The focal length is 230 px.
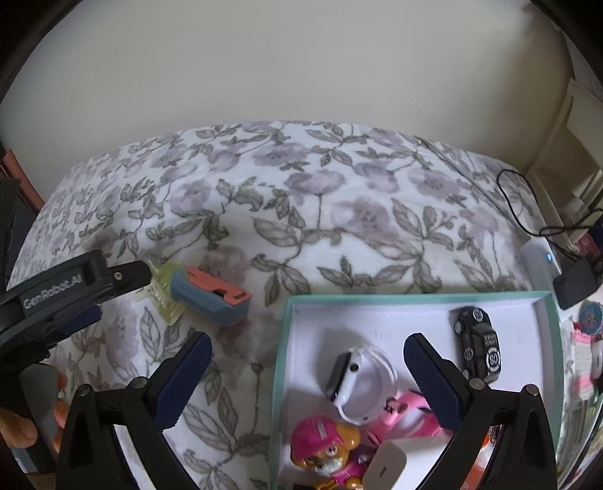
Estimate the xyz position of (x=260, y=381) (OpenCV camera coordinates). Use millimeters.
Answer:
(-35, 91, 165)

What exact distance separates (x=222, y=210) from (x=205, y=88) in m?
0.29

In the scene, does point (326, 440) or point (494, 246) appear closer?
point (326, 440)

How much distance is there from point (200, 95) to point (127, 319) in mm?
398

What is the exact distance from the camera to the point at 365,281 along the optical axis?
0.20 meters

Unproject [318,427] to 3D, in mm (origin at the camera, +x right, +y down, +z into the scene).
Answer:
(8, 98, 117)

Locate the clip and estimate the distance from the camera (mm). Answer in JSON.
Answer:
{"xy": [166, 290], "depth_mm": 171}

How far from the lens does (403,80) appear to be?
0.27m

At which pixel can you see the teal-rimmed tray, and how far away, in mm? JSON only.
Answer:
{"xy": [281, 362], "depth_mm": 147}

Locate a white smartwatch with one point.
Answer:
(354, 381)

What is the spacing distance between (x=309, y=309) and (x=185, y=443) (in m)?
0.17

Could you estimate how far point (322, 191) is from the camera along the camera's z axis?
0.829 feet

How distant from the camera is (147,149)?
354 millimetres

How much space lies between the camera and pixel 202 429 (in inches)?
5.63

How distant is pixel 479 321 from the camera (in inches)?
6.10

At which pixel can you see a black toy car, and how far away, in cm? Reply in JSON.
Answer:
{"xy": [479, 343], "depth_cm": 14.1}

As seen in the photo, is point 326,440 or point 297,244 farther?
point 297,244

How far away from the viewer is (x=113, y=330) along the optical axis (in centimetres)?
18.3

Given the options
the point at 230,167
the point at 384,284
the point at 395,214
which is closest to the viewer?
the point at 384,284

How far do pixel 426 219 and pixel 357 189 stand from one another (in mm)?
85

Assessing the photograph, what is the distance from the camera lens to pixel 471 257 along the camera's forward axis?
0.21m
